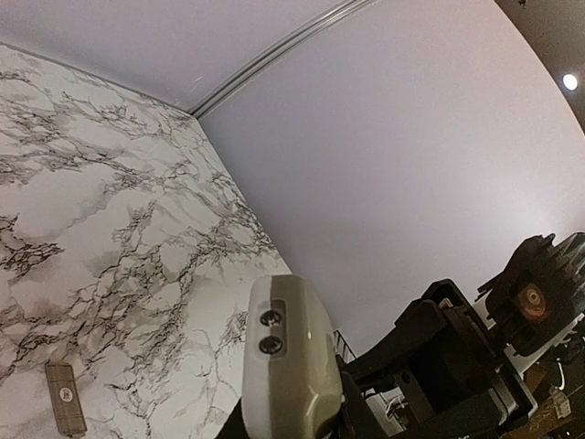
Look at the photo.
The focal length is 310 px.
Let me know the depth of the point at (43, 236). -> 22.1 centimetres
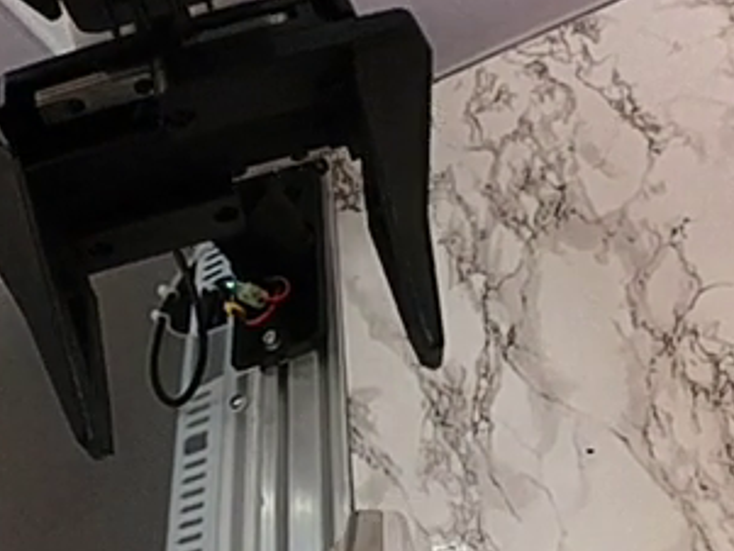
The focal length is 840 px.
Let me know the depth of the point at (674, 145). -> 50.6 centimetres
